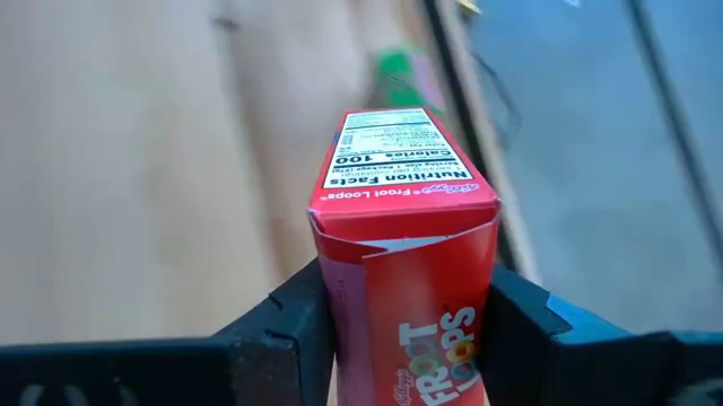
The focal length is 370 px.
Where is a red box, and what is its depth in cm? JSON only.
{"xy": [407, 259], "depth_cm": 7.3}
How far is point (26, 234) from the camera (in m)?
0.266
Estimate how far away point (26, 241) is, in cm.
26.5
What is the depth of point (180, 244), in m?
0.278
